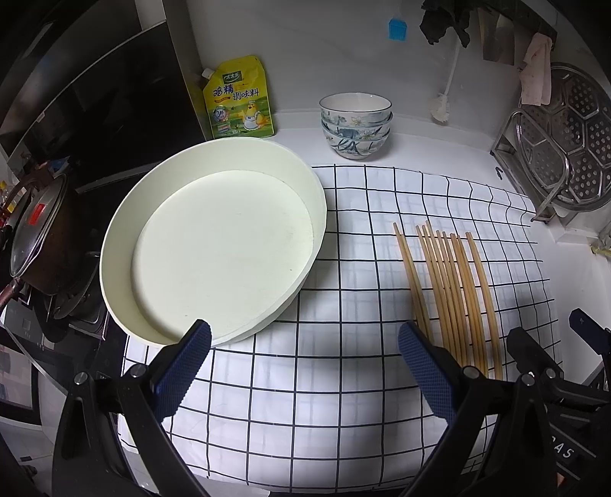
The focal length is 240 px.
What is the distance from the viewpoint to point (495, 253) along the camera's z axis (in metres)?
0.284

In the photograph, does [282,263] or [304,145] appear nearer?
[282,263]

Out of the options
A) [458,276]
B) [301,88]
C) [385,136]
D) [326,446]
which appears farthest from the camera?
[301,88]

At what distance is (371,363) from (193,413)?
0.209 meters

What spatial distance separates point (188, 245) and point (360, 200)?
0.818 ft

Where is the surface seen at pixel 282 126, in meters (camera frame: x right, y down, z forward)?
(-0.049, -0.272, 0.435)

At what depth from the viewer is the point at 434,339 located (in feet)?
0.775

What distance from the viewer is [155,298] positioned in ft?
0.804

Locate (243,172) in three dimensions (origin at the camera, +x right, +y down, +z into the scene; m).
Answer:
(-0.097, -0.131, 0.339)

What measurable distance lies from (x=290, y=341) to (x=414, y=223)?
0.236 m

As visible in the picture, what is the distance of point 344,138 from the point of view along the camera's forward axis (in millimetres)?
324

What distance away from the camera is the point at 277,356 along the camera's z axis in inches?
9.28

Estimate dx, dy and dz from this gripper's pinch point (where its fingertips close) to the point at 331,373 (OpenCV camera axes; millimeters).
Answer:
(28, 88, 94)

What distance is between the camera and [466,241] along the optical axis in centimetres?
29.6

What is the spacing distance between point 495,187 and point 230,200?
516 millimetres

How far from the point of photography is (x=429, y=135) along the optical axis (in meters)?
0.423

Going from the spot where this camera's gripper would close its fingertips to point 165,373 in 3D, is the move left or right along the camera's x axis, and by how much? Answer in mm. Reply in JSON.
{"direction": "left", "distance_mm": 49}

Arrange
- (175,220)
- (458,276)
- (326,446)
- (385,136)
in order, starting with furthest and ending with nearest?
(385,136) → (175,220) → (458,276) → (326,446)

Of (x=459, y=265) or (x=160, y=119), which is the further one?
(x=160, y=119)

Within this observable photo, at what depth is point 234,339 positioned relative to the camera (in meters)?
0.180

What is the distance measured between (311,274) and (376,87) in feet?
1.246

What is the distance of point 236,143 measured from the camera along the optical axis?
11.93 inches

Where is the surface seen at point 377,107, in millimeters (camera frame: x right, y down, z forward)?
(124, -257, 331)

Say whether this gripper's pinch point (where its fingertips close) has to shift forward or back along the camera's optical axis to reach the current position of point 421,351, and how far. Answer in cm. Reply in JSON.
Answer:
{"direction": "back", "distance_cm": 4.8}

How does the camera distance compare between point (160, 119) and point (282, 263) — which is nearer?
point (282, 263)

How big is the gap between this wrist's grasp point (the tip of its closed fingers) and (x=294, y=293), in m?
0.063

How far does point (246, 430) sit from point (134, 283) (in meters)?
0.234
